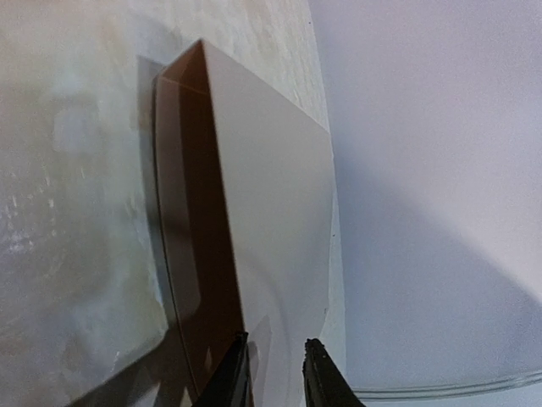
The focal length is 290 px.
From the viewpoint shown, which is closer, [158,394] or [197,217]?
[158,394]

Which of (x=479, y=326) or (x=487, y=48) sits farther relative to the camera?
(x=479, y=326)

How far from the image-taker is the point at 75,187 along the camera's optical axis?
0.206 ft

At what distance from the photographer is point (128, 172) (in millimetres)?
82

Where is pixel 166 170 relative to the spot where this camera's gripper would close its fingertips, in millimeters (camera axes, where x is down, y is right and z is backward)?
(-64, -38, -3)

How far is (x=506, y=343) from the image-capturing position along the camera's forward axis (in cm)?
53.7

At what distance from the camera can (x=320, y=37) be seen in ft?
1.672

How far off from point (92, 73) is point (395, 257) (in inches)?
24.53

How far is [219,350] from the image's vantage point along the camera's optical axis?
0.366 ft

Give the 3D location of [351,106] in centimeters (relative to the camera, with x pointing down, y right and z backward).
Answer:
(-18.7, 15.3, -53.0)

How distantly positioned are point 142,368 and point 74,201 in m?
0.057

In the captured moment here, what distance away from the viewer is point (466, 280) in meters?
0.541

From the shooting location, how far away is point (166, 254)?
0.313 ft

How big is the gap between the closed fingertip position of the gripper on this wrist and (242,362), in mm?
17

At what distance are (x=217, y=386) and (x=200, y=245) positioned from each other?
5.6cm

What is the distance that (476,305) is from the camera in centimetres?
54.5

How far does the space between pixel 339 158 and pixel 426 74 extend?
25.0cm

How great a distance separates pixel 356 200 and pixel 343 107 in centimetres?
19.0

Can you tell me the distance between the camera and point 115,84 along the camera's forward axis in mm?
76

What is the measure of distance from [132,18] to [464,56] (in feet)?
1.965

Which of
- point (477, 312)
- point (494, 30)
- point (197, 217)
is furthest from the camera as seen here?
point (477, 312)

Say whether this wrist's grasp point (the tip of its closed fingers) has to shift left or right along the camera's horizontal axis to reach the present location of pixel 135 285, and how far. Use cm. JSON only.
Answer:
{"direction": "left", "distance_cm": 4.4}

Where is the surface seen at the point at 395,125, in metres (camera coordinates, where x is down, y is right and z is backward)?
(-0.149, 0.239, -0.515)

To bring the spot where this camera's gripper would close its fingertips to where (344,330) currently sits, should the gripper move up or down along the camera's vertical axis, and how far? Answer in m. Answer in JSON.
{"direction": "down", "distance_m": 0.232}

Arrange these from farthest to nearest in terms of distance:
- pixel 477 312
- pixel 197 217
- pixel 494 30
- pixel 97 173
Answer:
1. pixel 477 312
2. pixel 494 30
3. pixel 197 217
4. pixel 97 173

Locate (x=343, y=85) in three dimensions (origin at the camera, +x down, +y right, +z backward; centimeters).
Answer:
(-22.9, 13.9, -52.4)

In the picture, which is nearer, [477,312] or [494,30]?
[494,30]
